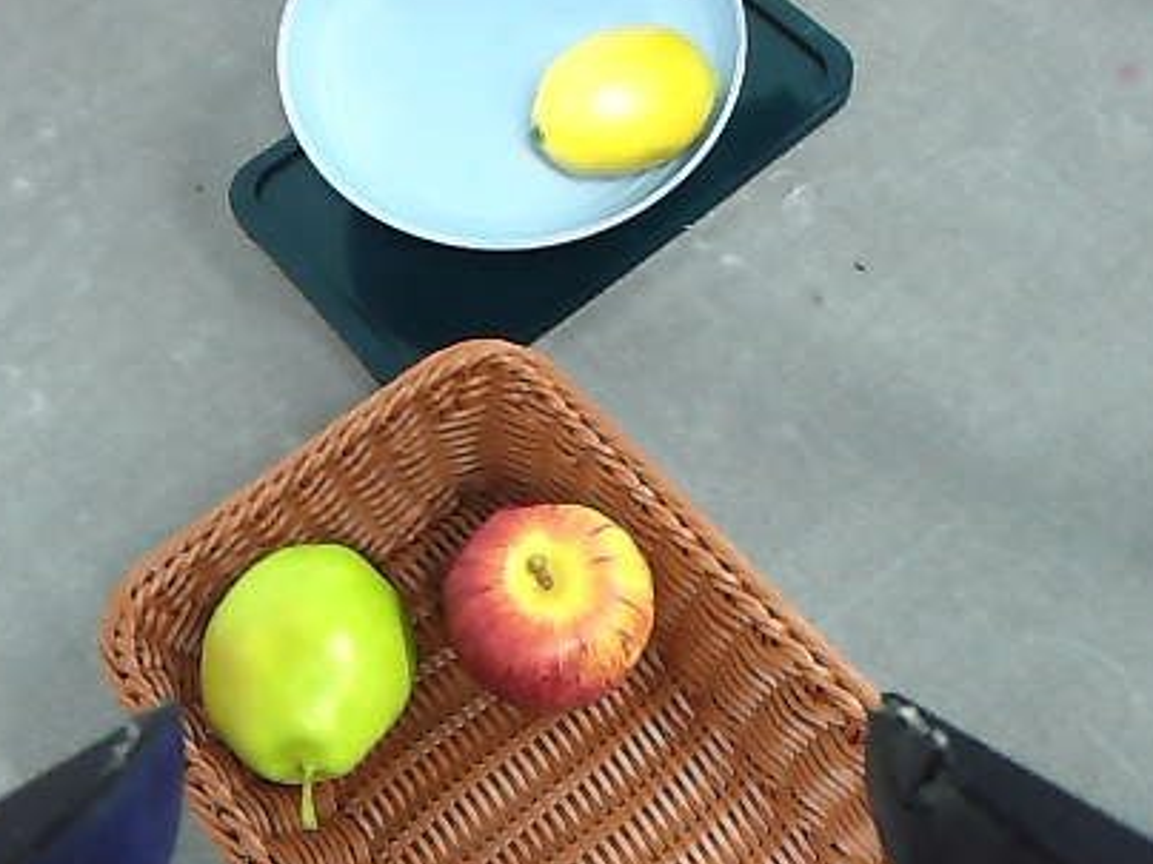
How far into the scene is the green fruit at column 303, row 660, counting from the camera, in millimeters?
434 mm
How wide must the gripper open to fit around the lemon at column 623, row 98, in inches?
3 in
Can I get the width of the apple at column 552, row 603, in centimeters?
7 cm
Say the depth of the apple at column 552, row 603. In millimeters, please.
437 mm
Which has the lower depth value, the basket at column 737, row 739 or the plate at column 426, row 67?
the basket
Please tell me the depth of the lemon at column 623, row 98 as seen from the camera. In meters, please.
0.55 m
